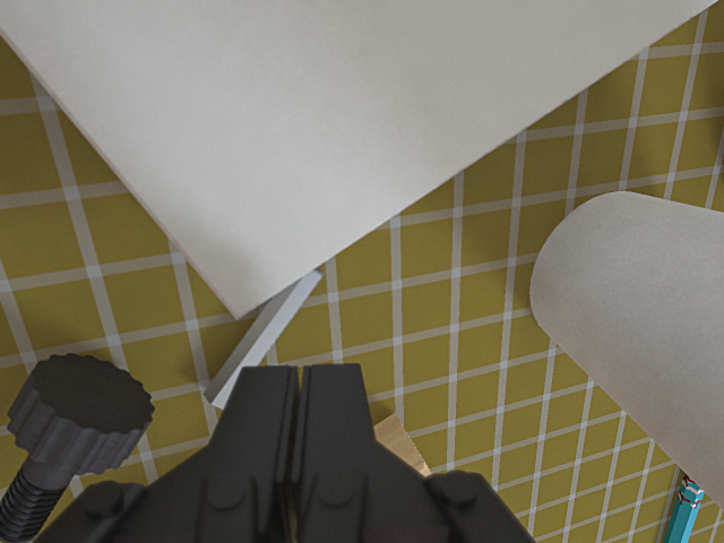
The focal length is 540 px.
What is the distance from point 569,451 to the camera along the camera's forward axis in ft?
0.596

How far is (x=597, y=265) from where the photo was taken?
4.88 inches

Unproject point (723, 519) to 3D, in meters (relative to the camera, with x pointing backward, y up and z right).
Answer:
(-0.235, -0.108, 0.157)

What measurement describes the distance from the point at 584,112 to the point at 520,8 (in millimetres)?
50

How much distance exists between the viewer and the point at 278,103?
8.3 centimetres

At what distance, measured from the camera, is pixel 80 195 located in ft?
0.336

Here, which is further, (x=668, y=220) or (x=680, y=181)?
(x=680, y=181)

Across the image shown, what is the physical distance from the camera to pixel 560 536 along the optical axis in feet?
0.655

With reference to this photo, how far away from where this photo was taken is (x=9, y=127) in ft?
0.310

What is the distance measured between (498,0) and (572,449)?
0.148 meters

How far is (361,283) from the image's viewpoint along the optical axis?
0.130 m

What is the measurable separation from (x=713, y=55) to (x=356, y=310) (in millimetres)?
110

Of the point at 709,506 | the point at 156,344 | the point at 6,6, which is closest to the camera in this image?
the point at 6,6

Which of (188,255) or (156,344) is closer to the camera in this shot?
(188,255)

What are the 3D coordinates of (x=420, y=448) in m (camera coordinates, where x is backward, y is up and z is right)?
(-0.158, -0.052, 0.017)

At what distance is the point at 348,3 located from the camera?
0.266 feet

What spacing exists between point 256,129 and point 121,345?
0.201 ft
